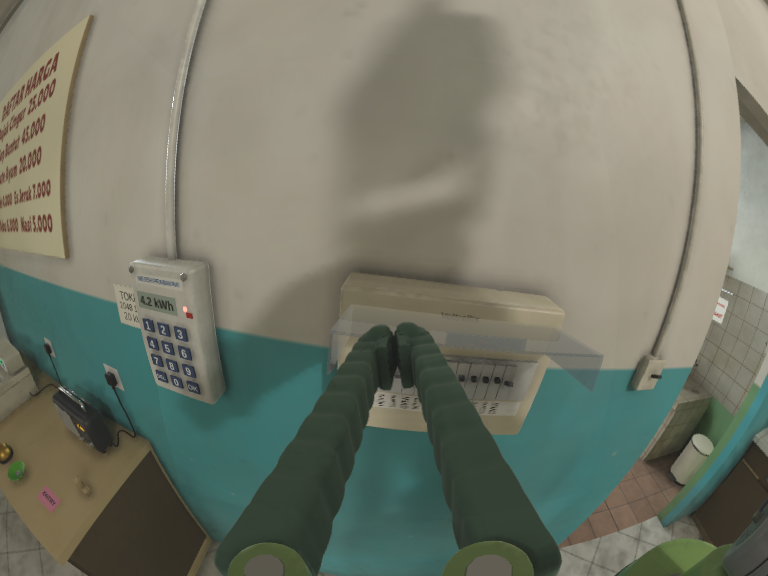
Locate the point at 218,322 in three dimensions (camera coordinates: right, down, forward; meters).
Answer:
(-0.311, 0.065, 0.499)

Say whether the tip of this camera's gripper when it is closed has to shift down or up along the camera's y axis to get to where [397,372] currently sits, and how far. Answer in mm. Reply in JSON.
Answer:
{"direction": "down", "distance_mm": 67}

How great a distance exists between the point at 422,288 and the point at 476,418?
12.17 inches

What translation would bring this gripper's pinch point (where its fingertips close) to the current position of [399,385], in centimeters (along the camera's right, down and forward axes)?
(1.3, 9.0, 18.0)

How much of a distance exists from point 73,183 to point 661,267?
1347 millimetres

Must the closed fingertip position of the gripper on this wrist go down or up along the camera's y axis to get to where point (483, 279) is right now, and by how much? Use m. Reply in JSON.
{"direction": "up", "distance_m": 0.062}

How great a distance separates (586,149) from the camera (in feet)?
1.18

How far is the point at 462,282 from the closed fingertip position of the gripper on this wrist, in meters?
0.25

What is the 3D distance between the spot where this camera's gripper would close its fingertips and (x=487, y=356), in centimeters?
22.4

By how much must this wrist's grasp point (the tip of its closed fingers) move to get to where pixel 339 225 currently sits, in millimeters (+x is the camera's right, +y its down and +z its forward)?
(-74, -141, 201)

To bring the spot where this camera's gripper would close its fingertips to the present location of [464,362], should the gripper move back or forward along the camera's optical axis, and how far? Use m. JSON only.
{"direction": "forward", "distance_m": 0.164}

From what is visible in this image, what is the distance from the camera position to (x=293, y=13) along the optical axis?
12.59 inches

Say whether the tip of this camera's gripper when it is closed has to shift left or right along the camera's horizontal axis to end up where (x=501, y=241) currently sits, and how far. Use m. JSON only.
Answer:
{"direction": "right", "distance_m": 0.167}

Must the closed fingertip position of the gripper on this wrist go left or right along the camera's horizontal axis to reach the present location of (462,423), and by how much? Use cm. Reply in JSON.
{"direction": "right", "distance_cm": 2.0}

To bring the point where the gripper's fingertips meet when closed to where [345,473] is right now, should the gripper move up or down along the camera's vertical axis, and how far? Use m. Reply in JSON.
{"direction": "down", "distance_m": 0.025}

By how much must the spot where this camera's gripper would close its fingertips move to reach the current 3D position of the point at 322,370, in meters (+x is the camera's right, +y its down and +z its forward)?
(-0.119, 0.099, 0.283)

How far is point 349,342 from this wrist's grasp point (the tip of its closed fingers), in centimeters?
18.8

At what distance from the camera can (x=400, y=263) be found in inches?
17.38

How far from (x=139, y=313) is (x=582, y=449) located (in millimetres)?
1039

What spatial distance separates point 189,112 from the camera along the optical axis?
37.9cm
